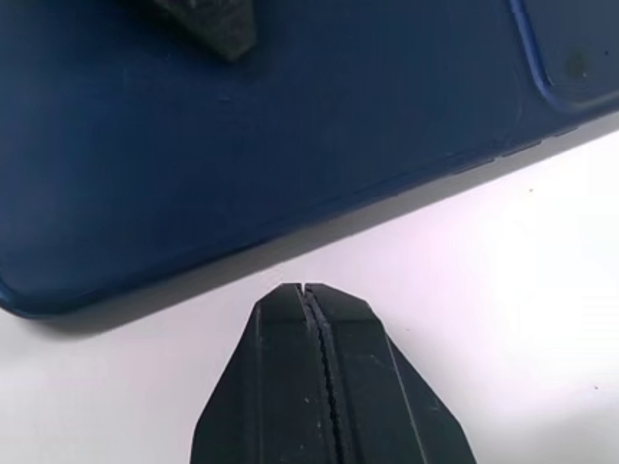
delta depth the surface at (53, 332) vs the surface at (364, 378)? 1.2 inches
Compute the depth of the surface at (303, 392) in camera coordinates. 2.5 inches
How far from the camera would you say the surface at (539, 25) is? 5.4 inches
